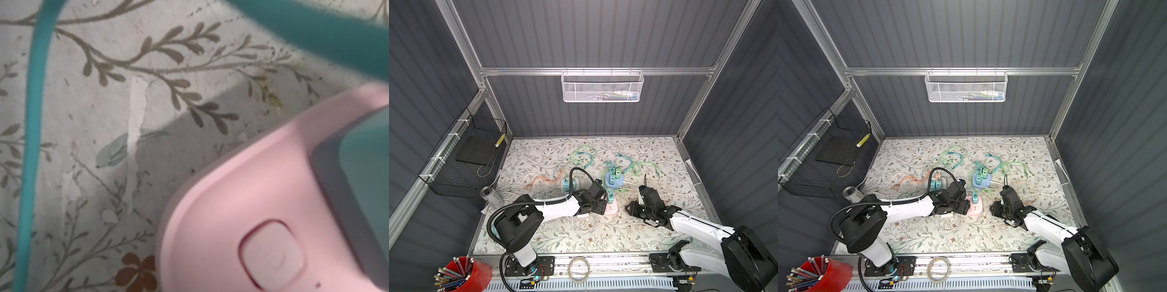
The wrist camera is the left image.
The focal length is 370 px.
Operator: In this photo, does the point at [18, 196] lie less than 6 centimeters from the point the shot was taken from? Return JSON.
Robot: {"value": false}
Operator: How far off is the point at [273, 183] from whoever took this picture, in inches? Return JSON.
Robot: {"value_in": 3.7}
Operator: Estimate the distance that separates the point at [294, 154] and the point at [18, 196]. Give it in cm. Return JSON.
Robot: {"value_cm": 8.4}
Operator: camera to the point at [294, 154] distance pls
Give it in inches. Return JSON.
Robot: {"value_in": 3.7}
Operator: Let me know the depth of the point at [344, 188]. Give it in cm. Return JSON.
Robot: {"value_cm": 9.4}
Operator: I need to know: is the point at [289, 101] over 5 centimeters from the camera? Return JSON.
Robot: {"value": true}
